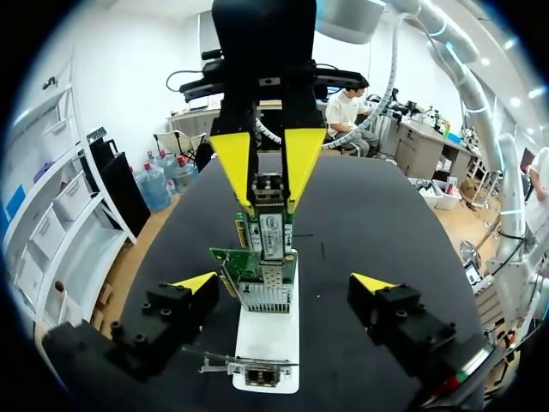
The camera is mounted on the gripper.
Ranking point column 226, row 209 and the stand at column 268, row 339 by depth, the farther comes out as point column 226, row 209.
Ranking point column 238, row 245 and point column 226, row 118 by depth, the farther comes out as point column 238, row 245.
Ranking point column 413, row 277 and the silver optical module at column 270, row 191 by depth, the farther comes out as point column 413, row 277.
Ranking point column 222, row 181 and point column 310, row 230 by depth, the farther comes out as point column 222, row 181.
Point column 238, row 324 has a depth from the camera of 206 millimetres.
